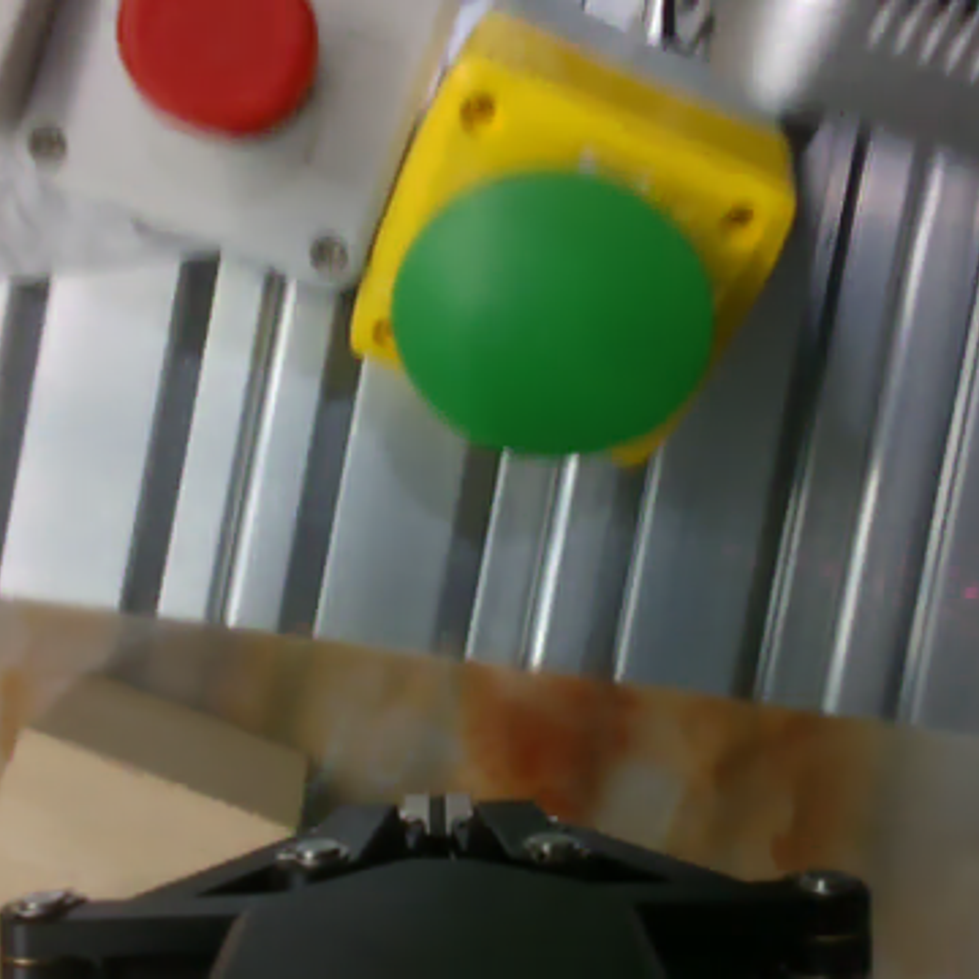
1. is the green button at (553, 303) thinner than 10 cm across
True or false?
true
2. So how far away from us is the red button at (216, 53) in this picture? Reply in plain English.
Somewhere near 21.0 cm.
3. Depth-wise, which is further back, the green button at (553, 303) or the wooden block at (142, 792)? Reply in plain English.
The wooden block, I'd say.
